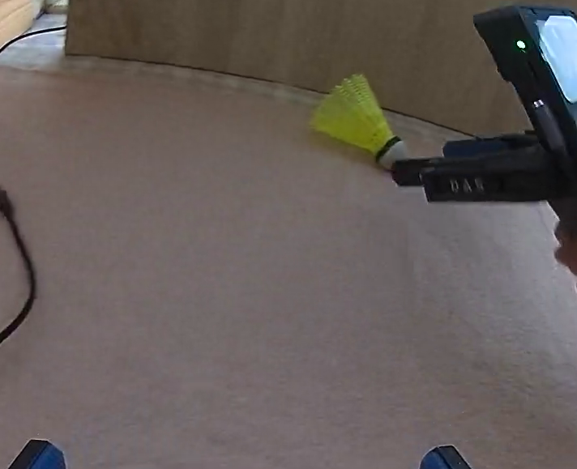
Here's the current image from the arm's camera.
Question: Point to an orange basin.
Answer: There isn't an orange basin in this view.

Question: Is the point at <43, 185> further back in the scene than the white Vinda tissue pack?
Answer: There isn't a white Vinda tissue pack in this view.

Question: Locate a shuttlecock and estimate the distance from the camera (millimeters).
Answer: <352, 120>, 393 mm

